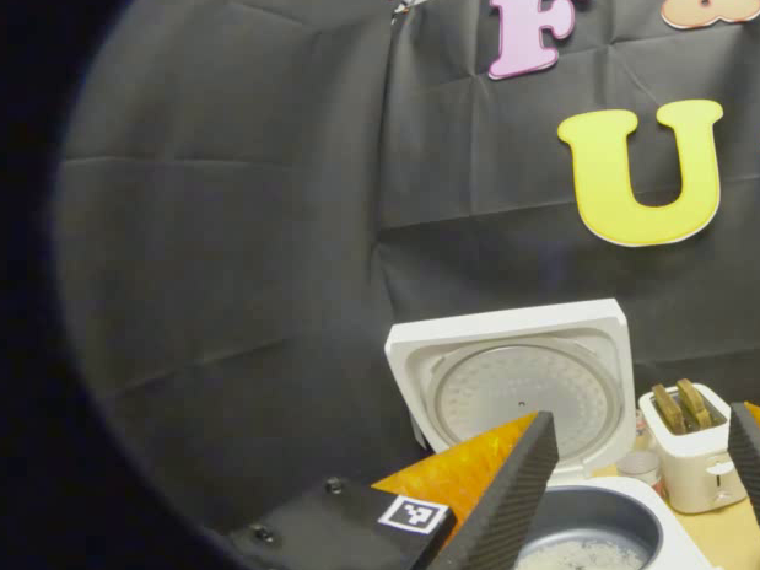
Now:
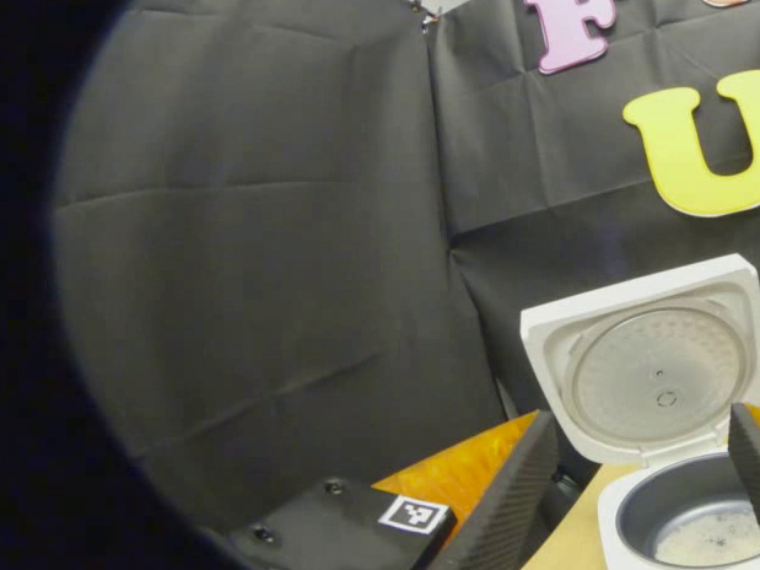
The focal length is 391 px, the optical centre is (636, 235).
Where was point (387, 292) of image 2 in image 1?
[308, 282]
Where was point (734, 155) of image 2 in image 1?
[663, 186]
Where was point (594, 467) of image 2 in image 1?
hidden
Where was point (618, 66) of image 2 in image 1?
[565, 80]
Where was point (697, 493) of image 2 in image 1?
[557, 520]
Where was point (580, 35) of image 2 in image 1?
[534, 43]
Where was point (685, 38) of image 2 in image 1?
[637, 58]
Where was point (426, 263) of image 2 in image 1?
[350, 256]
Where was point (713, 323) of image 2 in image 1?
[577, 365]
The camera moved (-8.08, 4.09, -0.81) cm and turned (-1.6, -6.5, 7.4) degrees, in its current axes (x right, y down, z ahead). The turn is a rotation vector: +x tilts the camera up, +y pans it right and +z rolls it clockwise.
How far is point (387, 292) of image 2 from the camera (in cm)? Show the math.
In image 1: (308, 282)
Lens distortion: too large to triangulate
Depth by eye ≈ 69.9 cm
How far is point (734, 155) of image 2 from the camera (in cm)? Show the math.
In image 1: (663, 186)
Lens distortion: too large to triangulate
Depth by eye ≈ 81.7 cm
